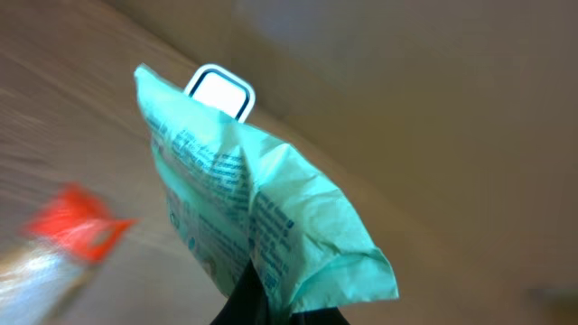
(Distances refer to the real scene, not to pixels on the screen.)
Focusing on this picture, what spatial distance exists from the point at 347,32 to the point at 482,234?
432 mm

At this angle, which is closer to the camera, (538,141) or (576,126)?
(576,126)

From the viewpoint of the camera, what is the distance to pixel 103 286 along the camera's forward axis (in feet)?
1.067

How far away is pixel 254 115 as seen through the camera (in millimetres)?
497

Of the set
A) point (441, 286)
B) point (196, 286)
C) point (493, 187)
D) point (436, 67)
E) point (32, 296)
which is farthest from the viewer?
point (441, 286)

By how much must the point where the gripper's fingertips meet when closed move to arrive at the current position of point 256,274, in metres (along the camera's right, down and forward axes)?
(-0.008, -0.006, -0.020)

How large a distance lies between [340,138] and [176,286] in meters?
0.326

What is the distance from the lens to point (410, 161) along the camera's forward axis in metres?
0.466

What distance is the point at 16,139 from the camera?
1.107ft

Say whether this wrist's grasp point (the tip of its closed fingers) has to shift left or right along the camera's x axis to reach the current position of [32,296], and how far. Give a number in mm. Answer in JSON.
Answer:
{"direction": "left", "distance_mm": 238}

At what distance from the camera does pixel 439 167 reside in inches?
17.77

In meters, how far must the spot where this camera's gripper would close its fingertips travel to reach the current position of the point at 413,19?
0.318

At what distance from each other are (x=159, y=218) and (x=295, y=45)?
0.291m

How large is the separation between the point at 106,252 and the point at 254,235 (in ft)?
1.102

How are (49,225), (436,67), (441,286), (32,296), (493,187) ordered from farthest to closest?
1. (441,286)
2. (493,187)
3. (436,67)
4. (49,225)
5. (32,296)

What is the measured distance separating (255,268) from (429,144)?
0.418 m

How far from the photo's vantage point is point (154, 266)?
0.355 meters

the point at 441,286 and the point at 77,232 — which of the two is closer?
the point at 77,232

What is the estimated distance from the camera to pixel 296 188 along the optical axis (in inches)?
3.05

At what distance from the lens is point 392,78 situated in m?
0.373

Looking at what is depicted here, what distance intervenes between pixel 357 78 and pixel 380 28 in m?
0.075

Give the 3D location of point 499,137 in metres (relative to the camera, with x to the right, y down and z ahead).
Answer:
(0.273, -0.030, 0.371)

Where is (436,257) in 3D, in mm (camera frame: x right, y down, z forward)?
(297, 190, 575)

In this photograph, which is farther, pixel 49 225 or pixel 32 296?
pixel 49 225

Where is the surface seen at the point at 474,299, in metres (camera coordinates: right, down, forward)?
(0.378, 0.277, 0.582)

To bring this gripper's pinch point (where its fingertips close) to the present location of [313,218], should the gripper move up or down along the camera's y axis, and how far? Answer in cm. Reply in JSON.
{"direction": "up", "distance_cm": 2.1}

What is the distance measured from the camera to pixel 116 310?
12.73 inches
